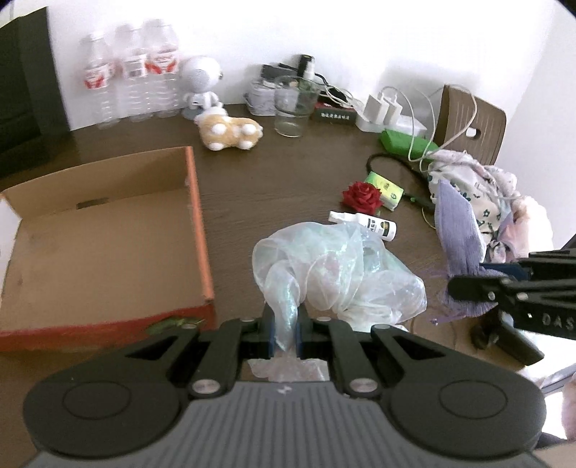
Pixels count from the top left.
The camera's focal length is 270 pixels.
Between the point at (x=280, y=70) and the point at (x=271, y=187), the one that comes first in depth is the point at (x=271, y=187).
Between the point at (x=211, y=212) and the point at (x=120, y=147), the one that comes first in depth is the point at (x=211, y=212).
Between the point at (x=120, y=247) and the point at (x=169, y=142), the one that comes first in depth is the point at (x=120, y=247).
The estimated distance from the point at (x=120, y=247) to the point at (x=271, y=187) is 239 mm.
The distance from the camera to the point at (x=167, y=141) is 451 mm.
